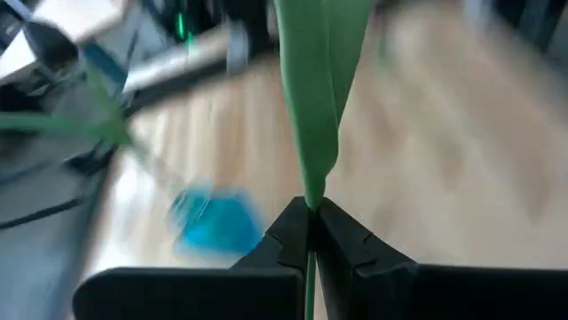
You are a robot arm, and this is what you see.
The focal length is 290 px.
Given the long green leaf at (310, 191) and the spot at (477, 245), return the one closer to the camera. Tell me briefly.
The closer one is the long green leaf at (310, 191).
How far away from the viewer does the spot at (65, 183) sit? Use cm. Tell me briefly.
Somewhere near 213.7 cm.
how much further back is the spot at (30, 256) compared to the spot at (287, 65)
Use cm. Tell me briefly.
Something like 173.7 cm.
How far off is the spot at (303, 200) from whoever took this picture? Use cm. Tell me briefly.
It's roughly 10.1 cm from the lens.
Is the spot at (89, 177) at less than 20 cm from the camera? Reply YES or NO.
NO
